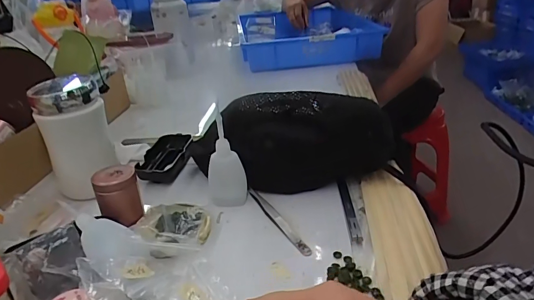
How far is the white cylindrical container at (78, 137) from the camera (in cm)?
47.6
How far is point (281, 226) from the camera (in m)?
0.427
